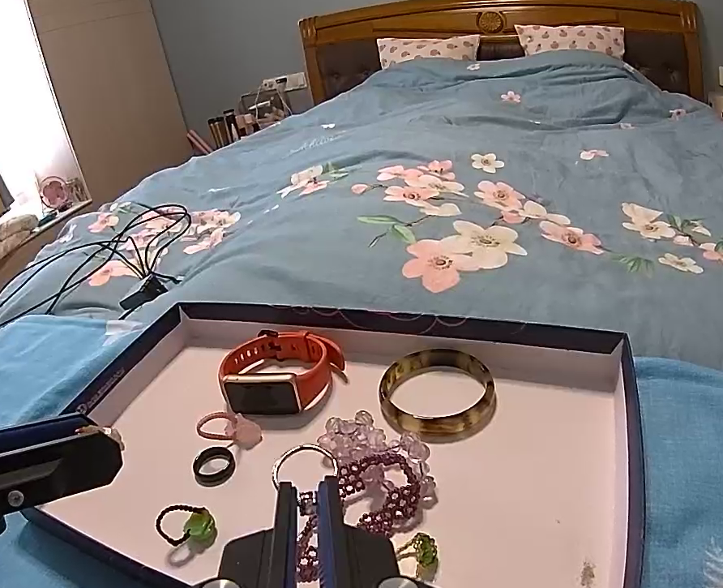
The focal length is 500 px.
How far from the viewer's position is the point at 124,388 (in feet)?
0.96

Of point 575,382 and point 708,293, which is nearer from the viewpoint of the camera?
point 575,382

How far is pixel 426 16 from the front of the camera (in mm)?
1931

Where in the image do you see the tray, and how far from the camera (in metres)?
(631, 503), 0.164 metres

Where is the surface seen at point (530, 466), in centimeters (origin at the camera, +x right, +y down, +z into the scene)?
(8.0, 7.6, 21.1)

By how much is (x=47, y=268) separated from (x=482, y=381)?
0.92 metres

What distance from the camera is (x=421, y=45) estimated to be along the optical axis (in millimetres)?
1901

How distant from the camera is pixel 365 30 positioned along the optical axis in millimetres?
2066

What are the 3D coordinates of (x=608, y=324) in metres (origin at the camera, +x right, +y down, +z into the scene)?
(0.222, 0.020, 0.408)

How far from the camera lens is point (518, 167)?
0.84 metres

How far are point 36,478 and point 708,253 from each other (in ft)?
2.37

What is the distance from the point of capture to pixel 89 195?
2.23m

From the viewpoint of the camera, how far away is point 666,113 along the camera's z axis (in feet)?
4.29

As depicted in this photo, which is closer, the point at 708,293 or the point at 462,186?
the point at 708,293

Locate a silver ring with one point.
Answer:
[305, 464]

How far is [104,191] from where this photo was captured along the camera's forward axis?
232.2 cm

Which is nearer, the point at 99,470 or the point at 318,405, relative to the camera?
the point at 99,470

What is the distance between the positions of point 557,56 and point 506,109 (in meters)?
0.56

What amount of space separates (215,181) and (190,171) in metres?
0.14
